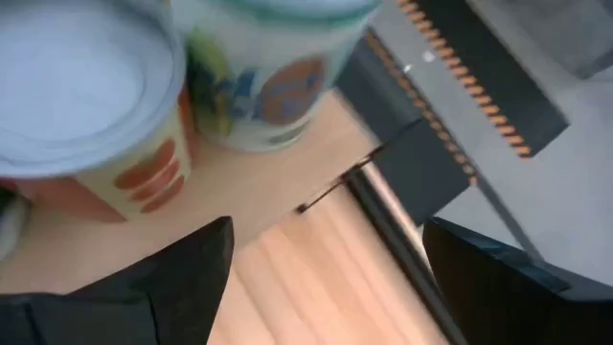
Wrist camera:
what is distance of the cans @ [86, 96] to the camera 0.087 metres
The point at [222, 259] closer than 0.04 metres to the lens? no
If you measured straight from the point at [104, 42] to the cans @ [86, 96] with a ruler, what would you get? 0.018 metres
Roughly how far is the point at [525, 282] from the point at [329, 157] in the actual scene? 0.100 metres
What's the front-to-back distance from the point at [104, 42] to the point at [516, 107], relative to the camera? 1.676 metres
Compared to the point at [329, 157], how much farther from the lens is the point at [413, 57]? 1.531 metres
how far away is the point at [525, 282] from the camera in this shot 0.065 metres
